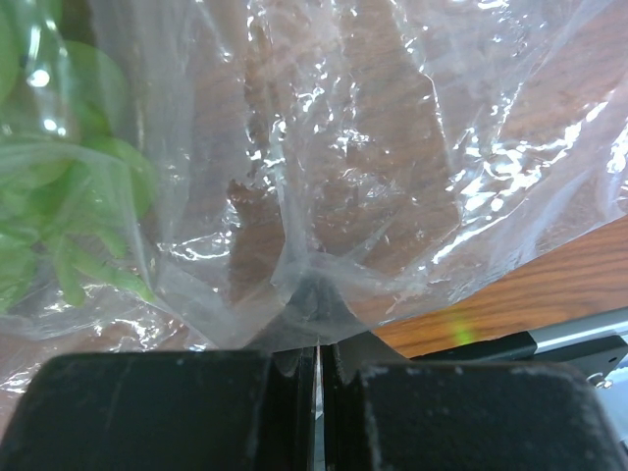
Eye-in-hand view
Query: Pixel (66, 37) and pixel (613, 160): how much farther off is the second one? Roughly is fine.
Result: 2 inches
Query: Need depth of pixel (569, 80) from the camera. Roughly is fine.
Result: 5 inches
Query: Please give distance of pixel (70, 345) from pixel (613, 160). Roughly is fine.
Result: 8 inches
Query: What is the distance between pixel (517, 134) and pixel (66, 37), measured point to point? Roughly is fine.
Result: 5 inches
Query: i need the depth for pixel (83, 283)
Roughly is fine.
Result: 5 inches
Query: Along the camera's viewing axis, how much farther is pixel (70, 345) than pixel (517, 134)? Roughly is fine.
Result: 1 inch
Query: Are the camera and pixel (250, 386) more than 3 inches apart?
Result: no
